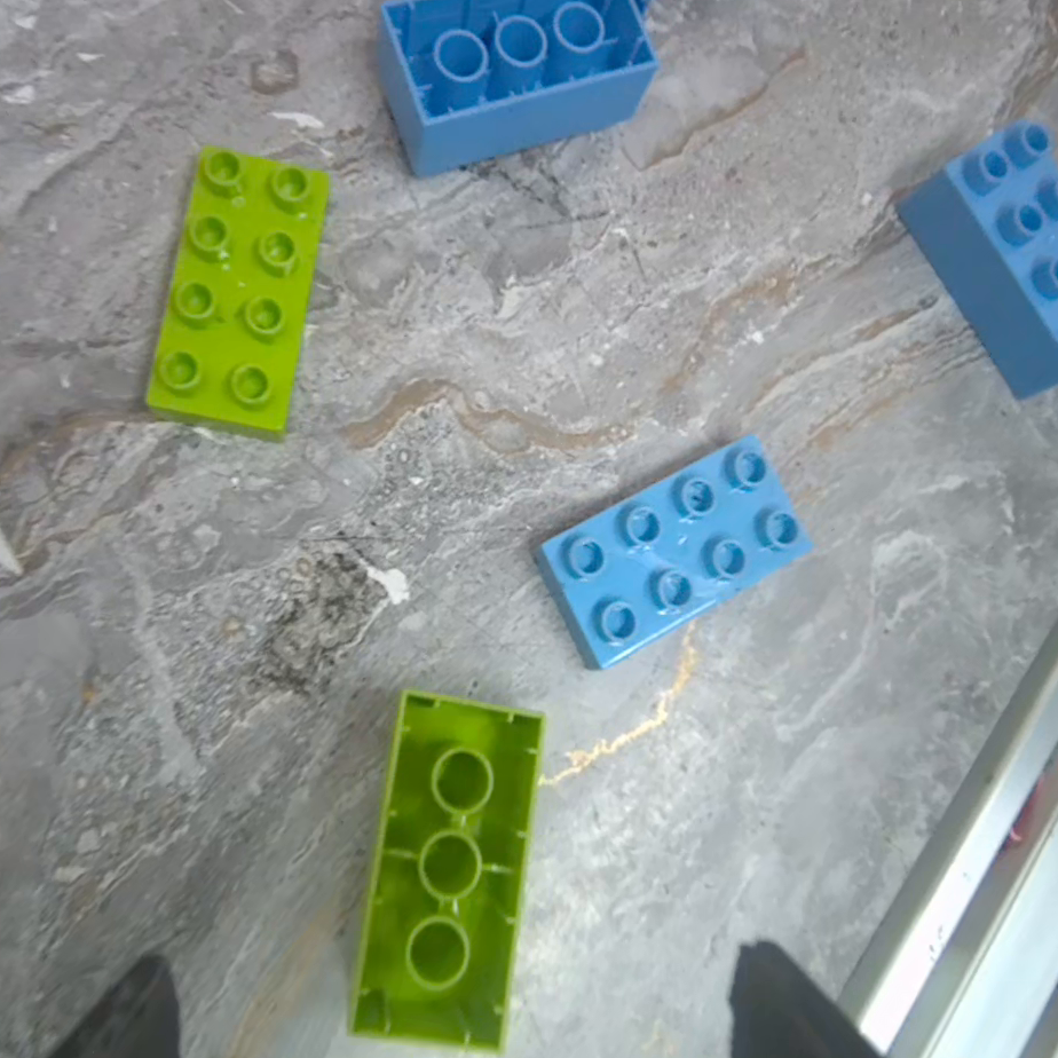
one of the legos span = 6.4 cm
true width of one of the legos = 3.1 cm
